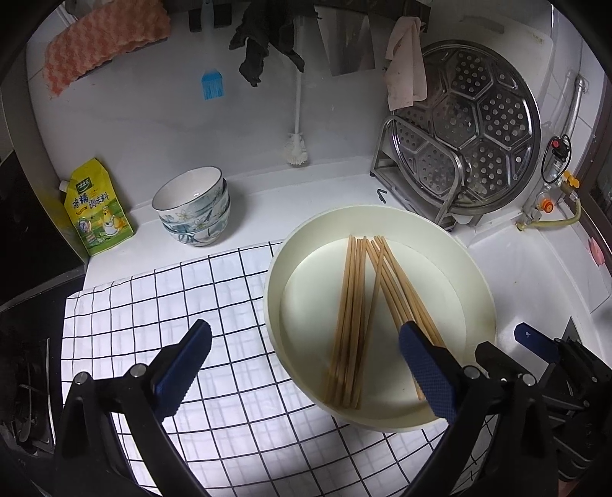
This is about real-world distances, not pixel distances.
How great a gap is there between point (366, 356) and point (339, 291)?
3.59 inches

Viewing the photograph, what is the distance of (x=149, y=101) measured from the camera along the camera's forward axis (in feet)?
0.796

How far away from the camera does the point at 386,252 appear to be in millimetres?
336

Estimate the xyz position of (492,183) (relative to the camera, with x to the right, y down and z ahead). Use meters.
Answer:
(0.280, -0.110, 0.254)

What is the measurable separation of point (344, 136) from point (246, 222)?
265 mm

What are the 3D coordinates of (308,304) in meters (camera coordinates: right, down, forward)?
(0.004, 0.058, 0.284)

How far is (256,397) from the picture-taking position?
9.08 inches

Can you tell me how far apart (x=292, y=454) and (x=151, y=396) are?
21.9 centimetres

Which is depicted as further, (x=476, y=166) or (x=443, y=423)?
(x=476, y=166)

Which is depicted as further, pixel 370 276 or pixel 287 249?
pixel 370 276

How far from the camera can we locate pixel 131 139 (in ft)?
0.896

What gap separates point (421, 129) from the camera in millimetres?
331

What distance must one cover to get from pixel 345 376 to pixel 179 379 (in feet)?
0.649

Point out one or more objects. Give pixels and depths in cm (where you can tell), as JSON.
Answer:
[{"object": "cream basin", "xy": [275, 267], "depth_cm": 25.6}, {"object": "yellow seasoning pouch", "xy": [97, 210]}, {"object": "checked cloth", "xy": [152, 306], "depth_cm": 28.4}]

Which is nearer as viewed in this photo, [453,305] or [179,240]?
[453,305]

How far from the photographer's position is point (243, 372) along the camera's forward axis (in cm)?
24.8

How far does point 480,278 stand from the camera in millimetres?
255

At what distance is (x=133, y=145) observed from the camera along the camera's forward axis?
283mm
